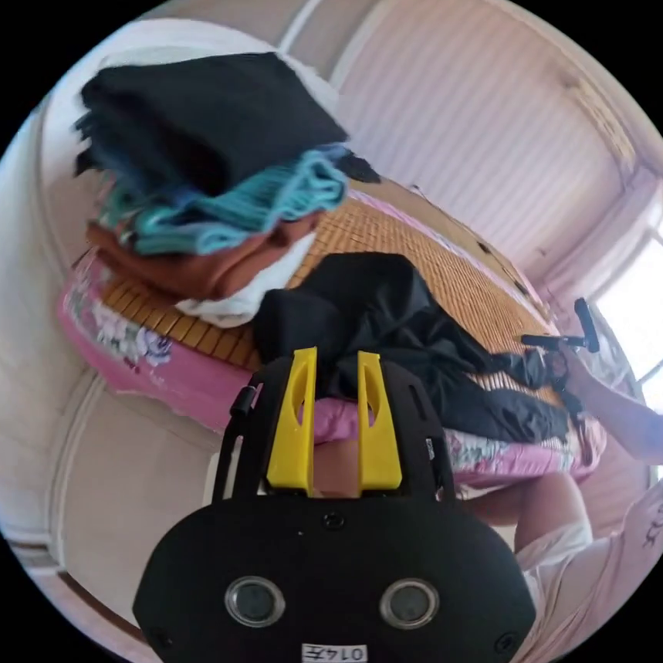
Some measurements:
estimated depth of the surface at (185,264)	17.2 centimetres
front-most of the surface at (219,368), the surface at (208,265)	The surface at (208,265)
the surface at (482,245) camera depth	161.6 centimetres
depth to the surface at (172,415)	70.6 centimetres
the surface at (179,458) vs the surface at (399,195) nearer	The surface at (179,458)
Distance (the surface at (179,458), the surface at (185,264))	83.5 centimetres
